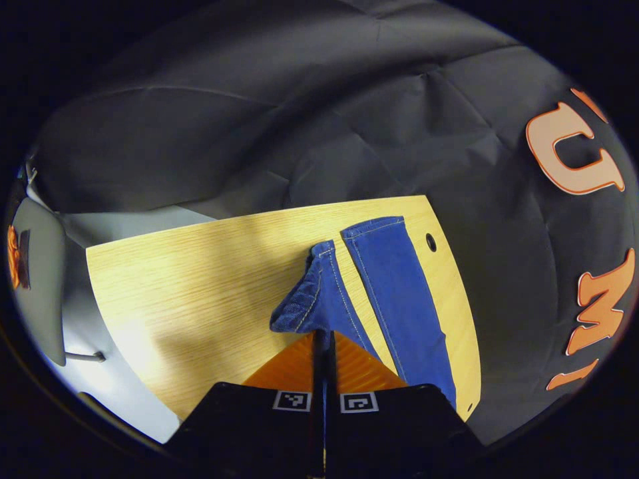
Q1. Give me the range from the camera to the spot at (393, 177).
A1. 653 mm

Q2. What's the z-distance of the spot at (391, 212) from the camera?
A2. 433 mm

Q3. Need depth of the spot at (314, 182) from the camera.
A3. 750 mm

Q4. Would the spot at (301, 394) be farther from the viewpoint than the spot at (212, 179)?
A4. no

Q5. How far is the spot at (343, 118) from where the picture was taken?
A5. 551 mm

